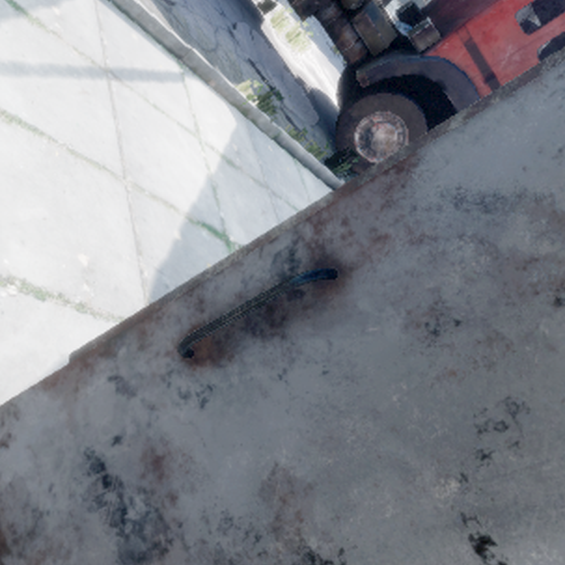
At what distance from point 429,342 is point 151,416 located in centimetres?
71

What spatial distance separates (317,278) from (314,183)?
5.88 meters

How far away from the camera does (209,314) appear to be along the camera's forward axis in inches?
56.5

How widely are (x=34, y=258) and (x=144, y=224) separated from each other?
968 millimetres

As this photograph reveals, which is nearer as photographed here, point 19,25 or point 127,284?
point 127,284

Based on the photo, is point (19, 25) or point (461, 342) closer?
point (461, 342)

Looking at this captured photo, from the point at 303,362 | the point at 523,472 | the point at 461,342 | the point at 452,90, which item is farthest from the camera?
the point at 452,90

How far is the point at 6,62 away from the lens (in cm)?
302

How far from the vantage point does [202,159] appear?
460 cm

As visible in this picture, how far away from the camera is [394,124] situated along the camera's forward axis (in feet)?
27.5

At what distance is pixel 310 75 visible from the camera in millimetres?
10258

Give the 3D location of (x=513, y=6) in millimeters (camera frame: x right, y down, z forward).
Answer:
(2778, -3380, 7419)

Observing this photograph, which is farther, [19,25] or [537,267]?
[19,25]

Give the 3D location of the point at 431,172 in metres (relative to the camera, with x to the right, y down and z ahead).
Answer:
(0.29, -0.22, 1.22)

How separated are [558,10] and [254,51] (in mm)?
5446

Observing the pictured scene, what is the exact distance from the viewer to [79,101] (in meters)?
3.46

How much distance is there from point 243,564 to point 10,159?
86.0 inches

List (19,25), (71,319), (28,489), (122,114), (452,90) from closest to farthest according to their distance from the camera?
(28,489), (71,319), (19,25), (122,114), (452,90)

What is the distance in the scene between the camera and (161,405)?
1469 millimetres

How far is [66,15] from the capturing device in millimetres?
3828

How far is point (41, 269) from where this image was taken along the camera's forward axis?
2537mm

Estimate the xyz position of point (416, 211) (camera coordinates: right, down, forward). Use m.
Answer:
(0.26, -0.15, 1.23)

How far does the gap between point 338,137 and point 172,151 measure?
15.5 feet
